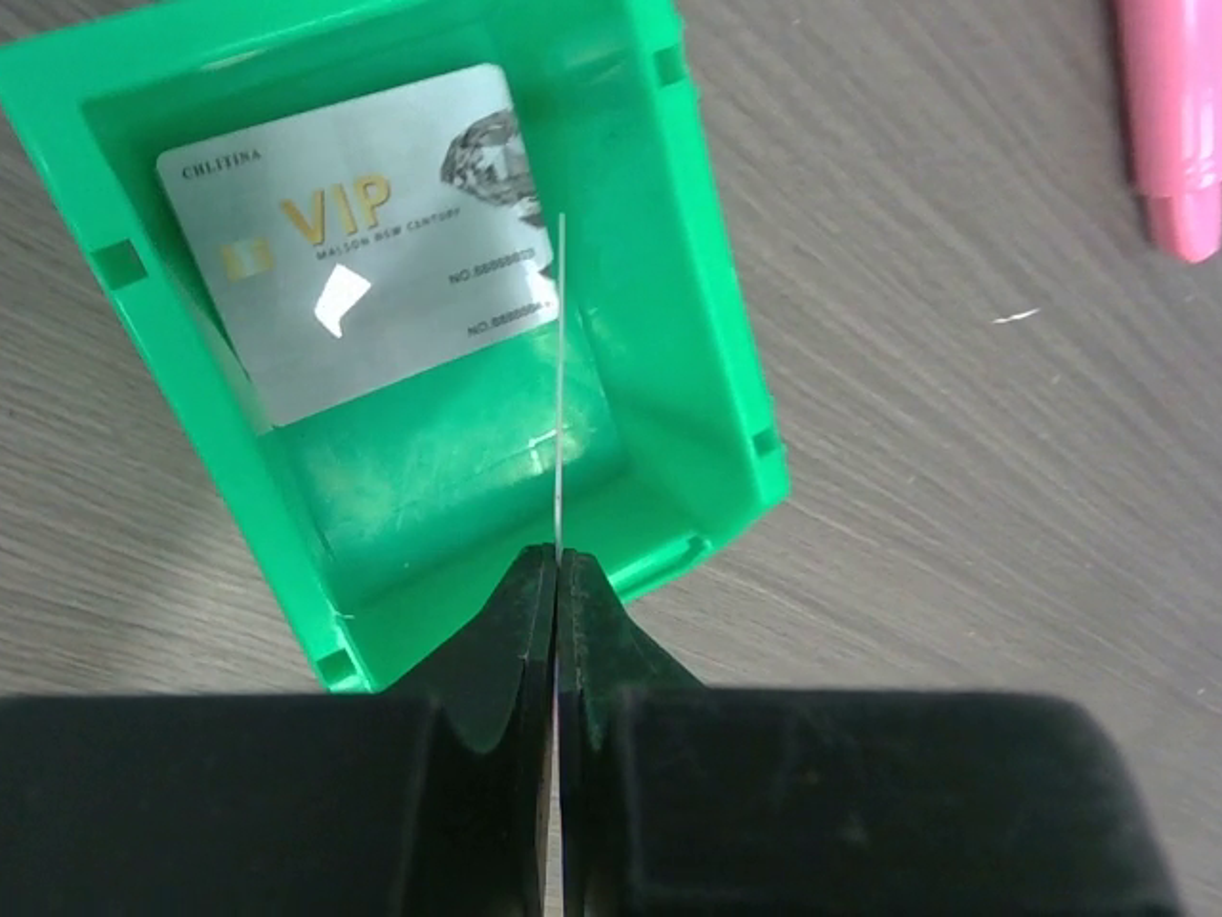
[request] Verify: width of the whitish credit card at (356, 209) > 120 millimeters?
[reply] No.
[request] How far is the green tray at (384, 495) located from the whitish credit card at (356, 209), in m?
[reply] Around 0.085 meters.
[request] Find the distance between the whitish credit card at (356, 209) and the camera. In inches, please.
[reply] Around 8.1 inches.
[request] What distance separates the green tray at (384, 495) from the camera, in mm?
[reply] Around 248 millimeters.
